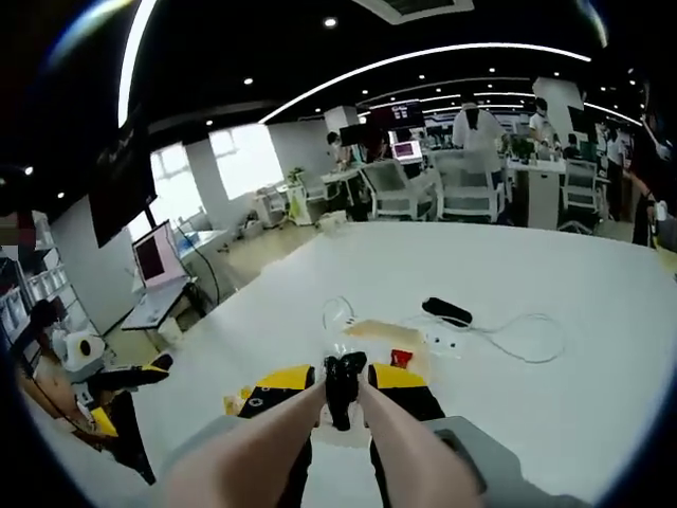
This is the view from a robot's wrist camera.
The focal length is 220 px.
Distance, the container at pixel column 376, row 333 to the spot at pixel column 475, row 241? Use centimetres. Answer: 47.9
Taking depth into account, what's the distance between the spot at pixel column 205, row 229 and the spot at pixel column 216, row 115? Use centimetres. Answer: 240.3
Distance of the container at pixel column 376, row 333 from the lens? Use centimetres. Answer: 42.1
Give me the depth of the spot at pixel column 205, row 229. Use centimetres. Answer: 414.0
how far is it the spot at pixel column 180, row 374 to the spot at pixel column 497, row 356
Use centimetres. Answer: 72.7
Please report the distance between the lens and the spot at pixel column 180, row 374. Use centimetres. Answer: 42.4
depth of the spot at pixel column 464, row 100
Use centimetres. Answer: 142.6
